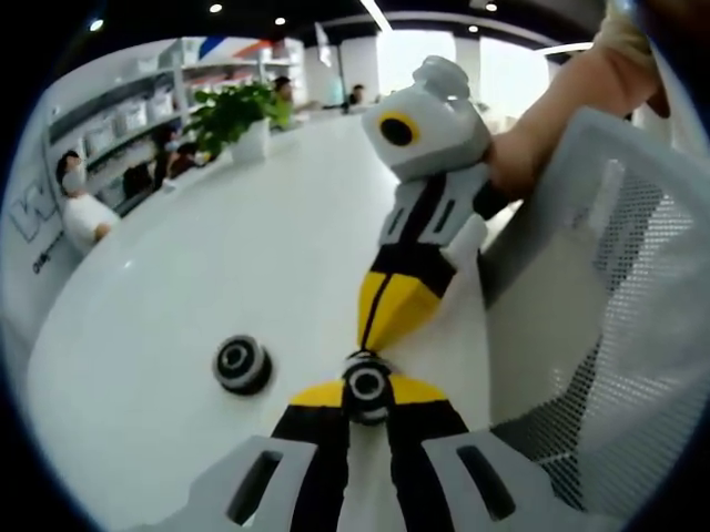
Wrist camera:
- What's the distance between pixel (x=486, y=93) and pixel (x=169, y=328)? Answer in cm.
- 550.3 centimetres
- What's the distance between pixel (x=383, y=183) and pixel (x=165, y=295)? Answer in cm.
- 36.2 centimetres
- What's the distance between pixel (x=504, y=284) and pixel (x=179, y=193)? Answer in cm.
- 87.2 centimetres
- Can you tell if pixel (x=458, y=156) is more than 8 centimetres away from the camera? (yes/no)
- yes
